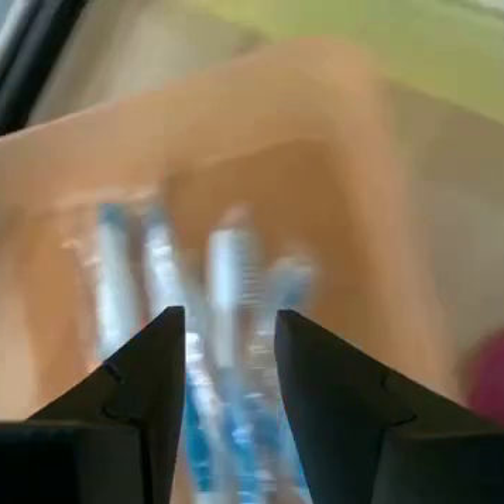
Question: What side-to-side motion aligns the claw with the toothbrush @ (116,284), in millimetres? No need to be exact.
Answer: Should be 43 millimeters left.

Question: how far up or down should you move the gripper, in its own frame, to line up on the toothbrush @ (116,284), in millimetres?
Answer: You'd move 26 millimeters down.

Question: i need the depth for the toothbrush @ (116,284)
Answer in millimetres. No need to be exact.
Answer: The toothbrush @ (116,284) sits about 206 millimeters away.

